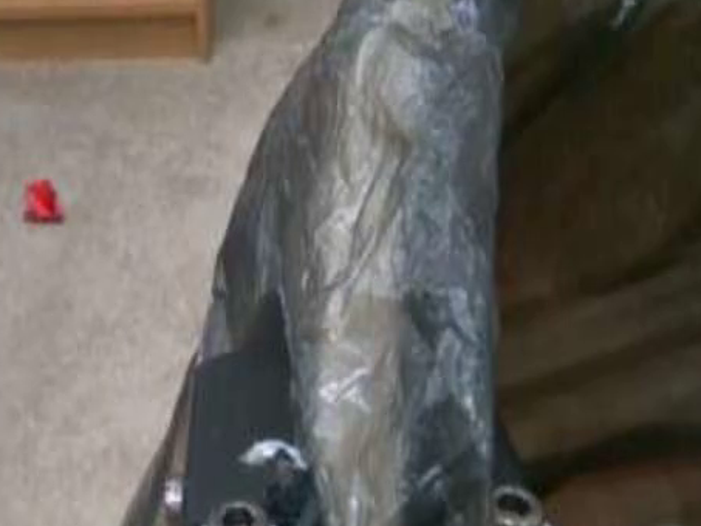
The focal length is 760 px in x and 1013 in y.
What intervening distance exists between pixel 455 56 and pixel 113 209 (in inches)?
30.61

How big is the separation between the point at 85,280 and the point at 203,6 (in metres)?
0.419

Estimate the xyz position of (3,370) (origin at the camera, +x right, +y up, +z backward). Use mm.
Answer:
(-324, -75, -671)

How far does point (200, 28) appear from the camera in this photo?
42.63 inches

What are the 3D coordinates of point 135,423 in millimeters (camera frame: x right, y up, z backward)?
(-189, -106, -648)

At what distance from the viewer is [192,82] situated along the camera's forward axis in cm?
106.2

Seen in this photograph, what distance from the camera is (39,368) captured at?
0.679 metres

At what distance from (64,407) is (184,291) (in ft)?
0.547

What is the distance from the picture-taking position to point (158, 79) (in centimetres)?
106.3

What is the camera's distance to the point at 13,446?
613 millimetres

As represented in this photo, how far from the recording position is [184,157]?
936mm

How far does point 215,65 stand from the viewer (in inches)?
43.34

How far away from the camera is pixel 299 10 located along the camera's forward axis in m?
1.233

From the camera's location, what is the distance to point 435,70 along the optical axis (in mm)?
133

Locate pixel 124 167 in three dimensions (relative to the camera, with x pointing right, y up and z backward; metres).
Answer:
(-0.276, 0.088, -0.911)
